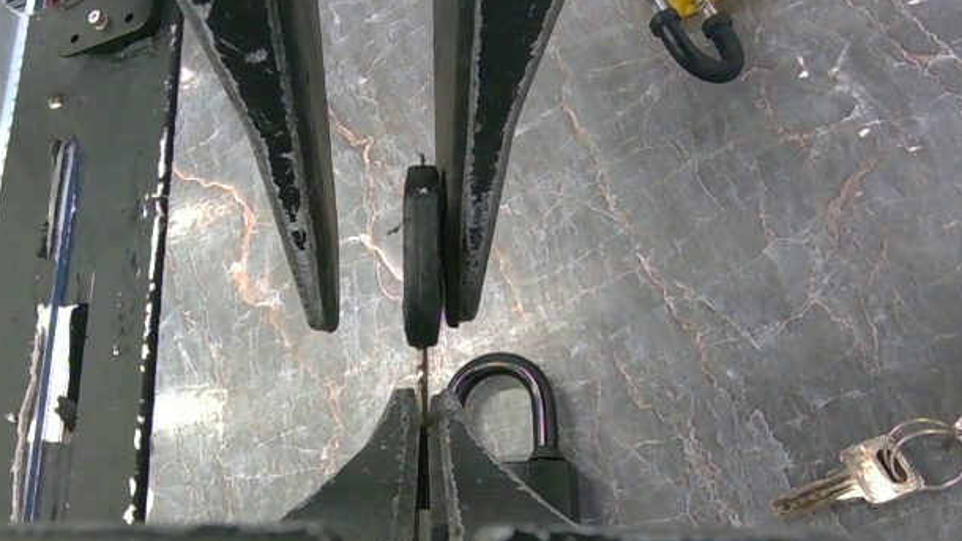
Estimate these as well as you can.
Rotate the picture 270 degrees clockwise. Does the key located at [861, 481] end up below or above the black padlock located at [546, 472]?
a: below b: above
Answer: b
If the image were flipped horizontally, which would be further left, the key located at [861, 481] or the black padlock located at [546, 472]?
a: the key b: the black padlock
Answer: a
